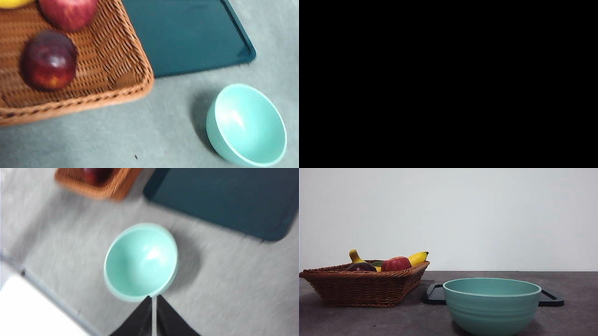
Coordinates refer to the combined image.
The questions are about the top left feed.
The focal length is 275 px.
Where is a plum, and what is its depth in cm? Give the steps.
Location: (48, 60)
Endpoints: (48, 30), (48, 90)
Size in pixels = 90 - 30 = 60 px
Actual size ≈ 6.2 cm
Distance = focal length * actual size / size in pixels = 275 * 6.2 / 60 = 28.4 cm
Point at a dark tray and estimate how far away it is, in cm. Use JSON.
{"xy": [187, 30], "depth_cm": 48.2}
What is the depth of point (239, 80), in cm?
48.8
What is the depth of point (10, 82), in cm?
31.4
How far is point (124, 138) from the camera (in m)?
0.352
